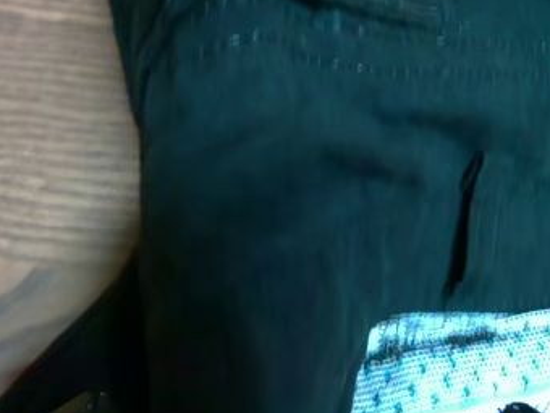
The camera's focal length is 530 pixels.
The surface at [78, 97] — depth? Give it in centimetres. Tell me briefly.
Roughly 19.6 centimeters.
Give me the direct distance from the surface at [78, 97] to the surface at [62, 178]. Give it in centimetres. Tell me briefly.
Close to 3.1 centimeters.
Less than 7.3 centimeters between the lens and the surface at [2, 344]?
no
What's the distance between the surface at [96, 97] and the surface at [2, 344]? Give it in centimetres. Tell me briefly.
About 9.0 centimeters apart.
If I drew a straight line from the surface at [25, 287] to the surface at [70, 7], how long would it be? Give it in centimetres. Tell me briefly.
roughly 10.4 centimeters
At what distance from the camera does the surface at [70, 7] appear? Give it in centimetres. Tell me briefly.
About 20.4 centimeters.
